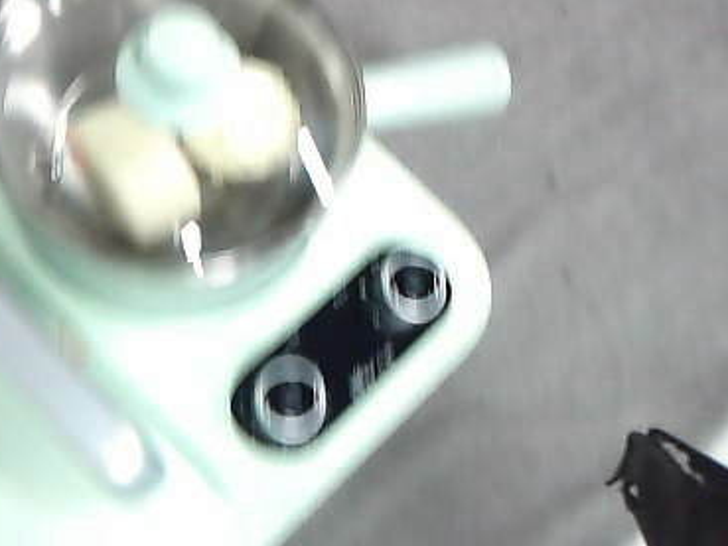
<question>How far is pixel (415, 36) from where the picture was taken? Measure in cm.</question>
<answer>roughly 56.4 centimeters</answer>
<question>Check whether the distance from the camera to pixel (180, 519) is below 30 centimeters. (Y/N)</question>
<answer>N</answer>
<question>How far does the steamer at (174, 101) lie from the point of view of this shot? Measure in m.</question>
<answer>roughly 0.328 meters</answer>
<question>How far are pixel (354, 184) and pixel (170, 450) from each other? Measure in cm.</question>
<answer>roughly 16.7 centimeters</answer>
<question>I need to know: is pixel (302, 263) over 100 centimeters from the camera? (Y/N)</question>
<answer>N</answer>
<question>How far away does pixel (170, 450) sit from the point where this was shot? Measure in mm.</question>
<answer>roughly 380 millimeters</answer>
